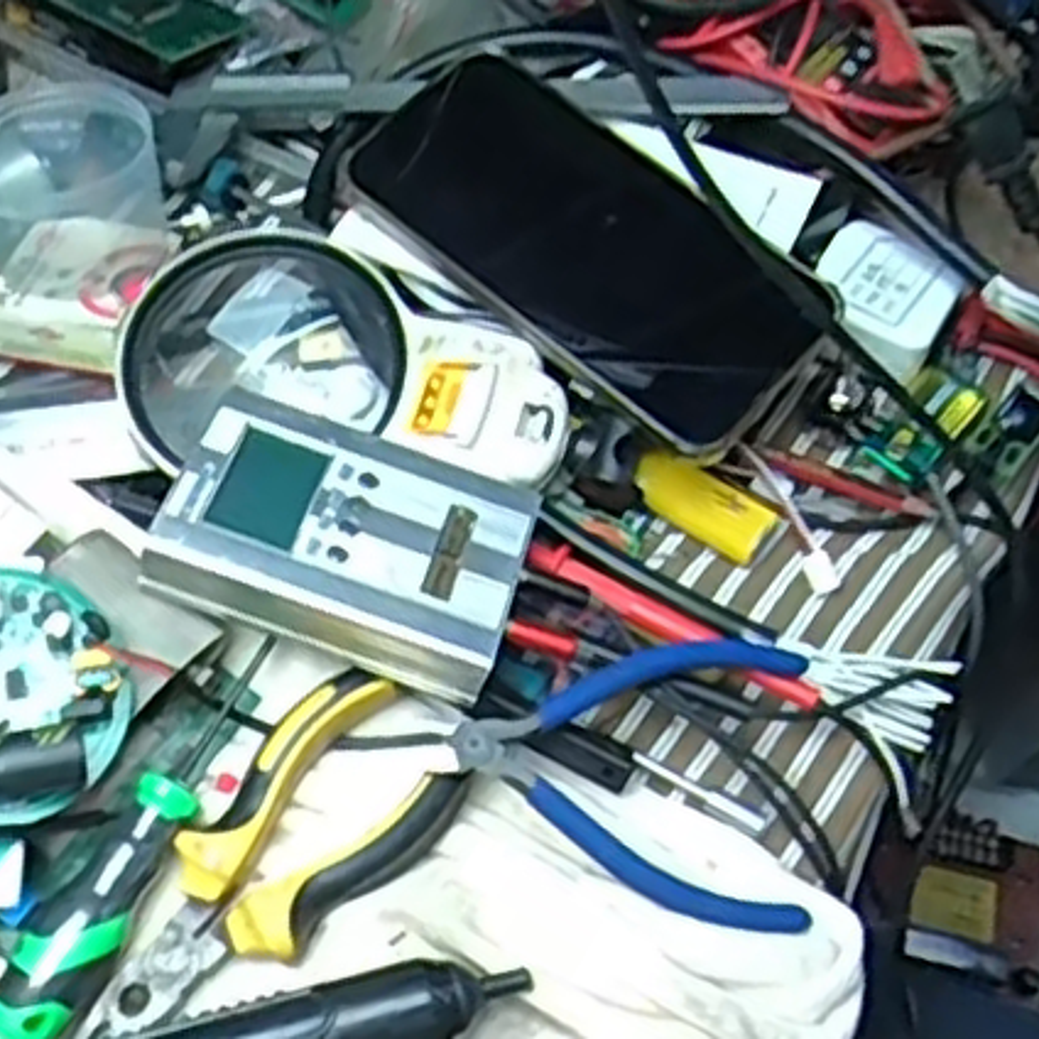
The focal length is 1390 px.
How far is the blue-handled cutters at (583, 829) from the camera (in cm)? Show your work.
Edges: (448, 739), (810, 927)
Physical size ≈ 11.6 cm
Size in pixels = √((810 − 448)² + (927 − 739)²) = 408 px
Depth = focal length × physical size ÷ size in pixels = 1390 × 11.6 ÷ 408 = 39.5 cm
